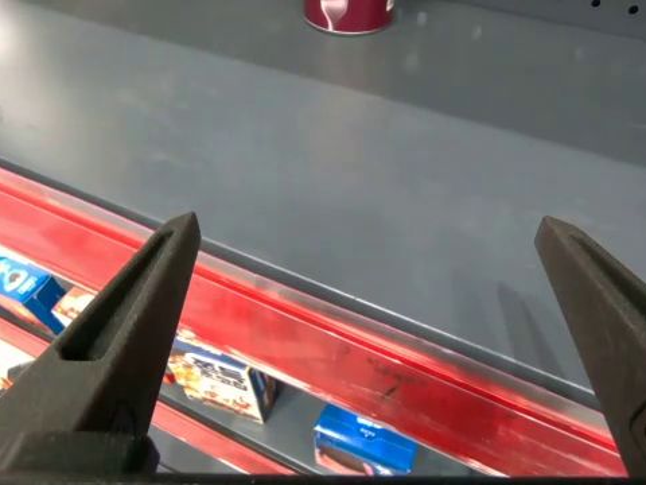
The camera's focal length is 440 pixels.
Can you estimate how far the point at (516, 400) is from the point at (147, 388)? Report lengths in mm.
~113 millimeters
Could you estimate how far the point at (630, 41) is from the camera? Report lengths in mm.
~283 millimeters
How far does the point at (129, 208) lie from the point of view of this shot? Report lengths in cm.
~19.0 centimeters
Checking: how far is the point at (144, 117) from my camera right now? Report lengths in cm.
~23.2 centimeters
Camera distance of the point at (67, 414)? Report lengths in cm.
~6.6 centimeters
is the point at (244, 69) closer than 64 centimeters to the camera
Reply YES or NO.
YES
